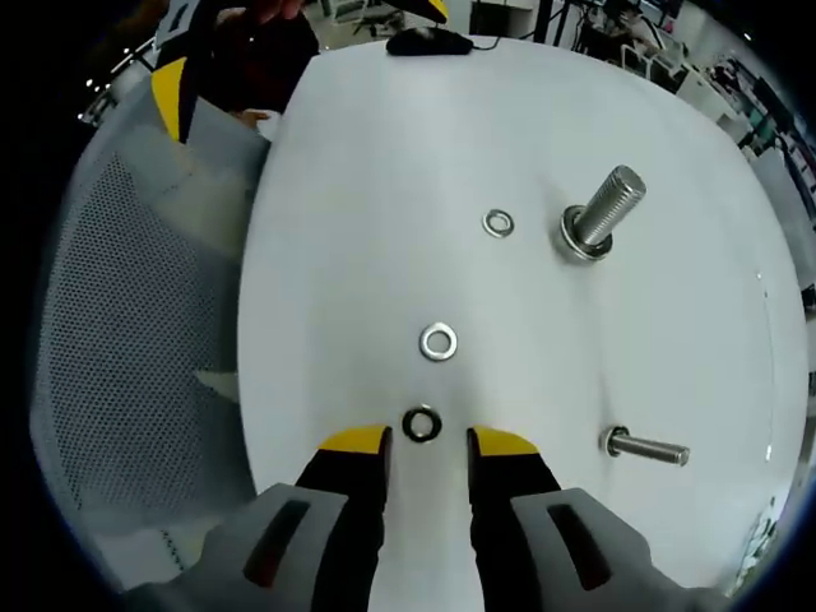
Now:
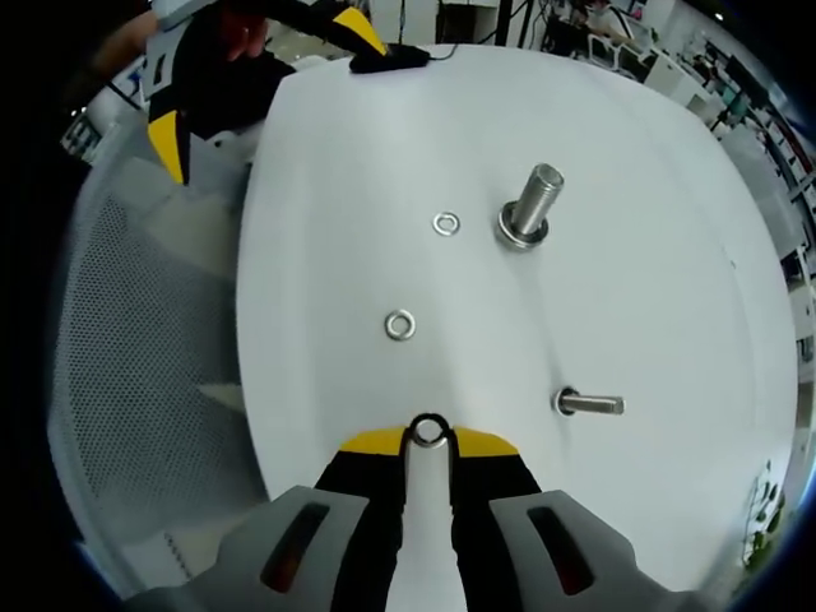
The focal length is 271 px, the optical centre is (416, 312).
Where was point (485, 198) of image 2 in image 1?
[541, 199]
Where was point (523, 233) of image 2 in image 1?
[586, 244]
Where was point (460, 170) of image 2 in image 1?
[512, 165]
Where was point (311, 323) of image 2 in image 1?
[327, 328]
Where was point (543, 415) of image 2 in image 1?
[588, 452]
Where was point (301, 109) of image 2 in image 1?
[332, 88]
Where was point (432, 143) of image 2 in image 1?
[480, 133]
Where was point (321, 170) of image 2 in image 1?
[352, 150]
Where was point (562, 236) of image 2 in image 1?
[620, 251]
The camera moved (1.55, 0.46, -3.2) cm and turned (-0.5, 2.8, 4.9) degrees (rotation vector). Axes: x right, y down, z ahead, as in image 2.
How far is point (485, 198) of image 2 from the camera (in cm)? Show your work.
Match in image 1: (541, 199)
Lens distortion: too large to triangulate
Depth by eye ≈ 19.2 cm
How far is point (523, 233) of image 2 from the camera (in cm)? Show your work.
Match in image 1: (586, 244)
Lens distortion: too large to triangulate
Depth by eye ≈ 16.4 cm
